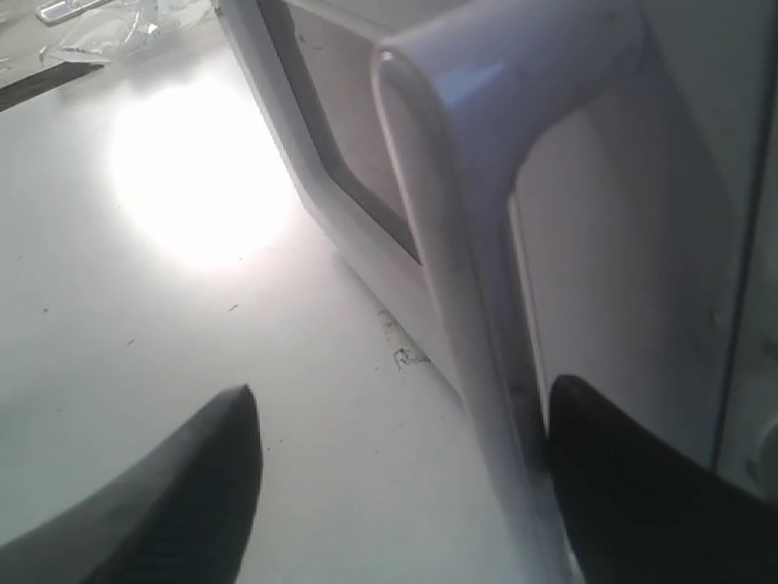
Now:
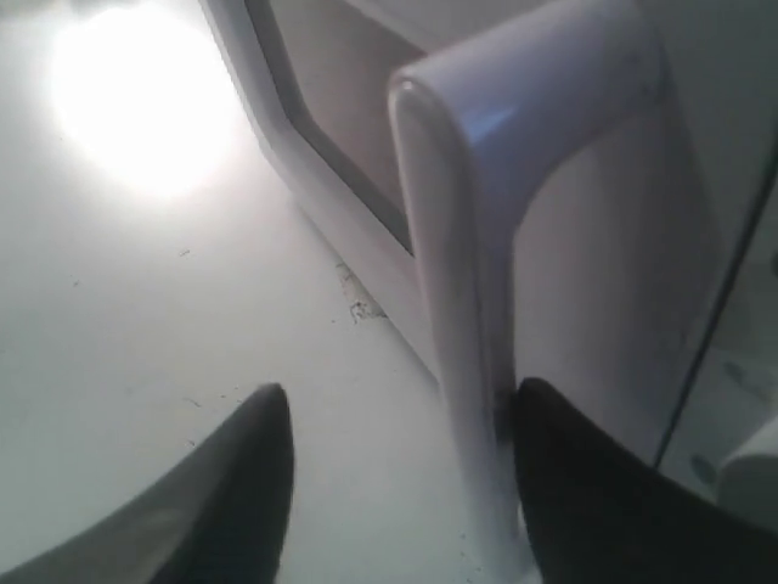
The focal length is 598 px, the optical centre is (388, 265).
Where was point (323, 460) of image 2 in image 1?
[370, 514]
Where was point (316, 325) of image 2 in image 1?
[360, 374]
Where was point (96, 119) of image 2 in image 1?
[152, 189]
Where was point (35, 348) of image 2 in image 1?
[89, 406]
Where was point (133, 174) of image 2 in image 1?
[184, 236]
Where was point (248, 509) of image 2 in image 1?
on the gripper
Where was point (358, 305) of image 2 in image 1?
[401, 352]
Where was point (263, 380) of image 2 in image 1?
[307, 431]
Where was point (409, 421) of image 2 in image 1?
[458, 471]
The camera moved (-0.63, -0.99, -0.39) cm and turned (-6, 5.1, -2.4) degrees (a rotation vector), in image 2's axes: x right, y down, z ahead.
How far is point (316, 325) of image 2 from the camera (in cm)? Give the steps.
In image 1: (360, 374)
Lens distortion: small
Corrected for the turn = (360, 374) rotated by (6, -5.1, 2.4) degrees = (304, 309)
Shift in y = 309 - 325 = -16 px
Pixels from centre = 309 - 265 = 44 px
Depth = (focal length * move down - pixels from centre * move ahead) / shift = (598 * (-0.99) - 44 * (-0.39)) / (-16) = (-592.02 - (-17.16)) / (-16) = -574.86 / (-16) = 35.9 cm
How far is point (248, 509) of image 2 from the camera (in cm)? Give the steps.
In image 1: it moves with the camera, so can't triangulate
Estimated depth ≈ 9.2 cm
